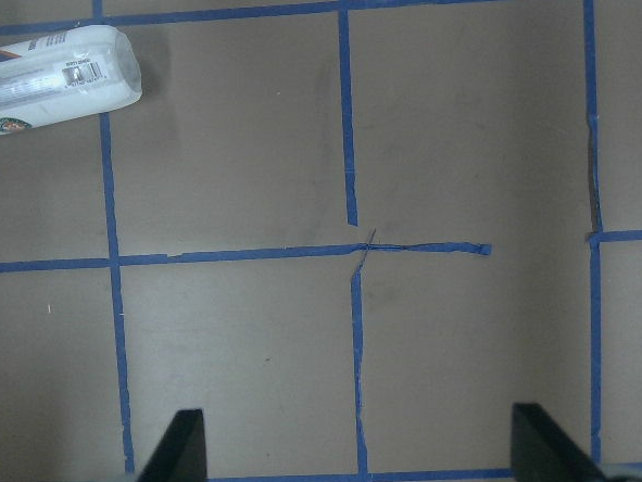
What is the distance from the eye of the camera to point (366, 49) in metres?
0.490

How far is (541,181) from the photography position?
49.6 cm

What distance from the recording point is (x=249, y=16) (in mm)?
490

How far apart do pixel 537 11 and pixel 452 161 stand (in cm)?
16.4

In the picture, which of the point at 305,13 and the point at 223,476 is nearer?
the point at 305,13

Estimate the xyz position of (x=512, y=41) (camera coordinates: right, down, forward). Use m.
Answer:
(0.185, -0.193, 0.487)

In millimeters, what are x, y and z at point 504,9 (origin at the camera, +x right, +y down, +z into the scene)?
(177, -224, 485)

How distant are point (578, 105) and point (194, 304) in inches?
16.80

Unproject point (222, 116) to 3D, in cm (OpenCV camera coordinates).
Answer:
(-9.8, -12.3, 49.8)

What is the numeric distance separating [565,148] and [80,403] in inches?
21.81

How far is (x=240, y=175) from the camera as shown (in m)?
0.502

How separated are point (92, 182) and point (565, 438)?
0.491 metres

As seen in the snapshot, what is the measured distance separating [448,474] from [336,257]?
252mm

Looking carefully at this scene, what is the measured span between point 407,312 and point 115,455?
339 mm

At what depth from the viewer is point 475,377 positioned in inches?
20.17

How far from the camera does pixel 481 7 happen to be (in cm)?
48.5

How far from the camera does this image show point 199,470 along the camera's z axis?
0.458 ft

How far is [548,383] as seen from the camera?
1.677ft

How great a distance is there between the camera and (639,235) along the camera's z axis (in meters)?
0.497
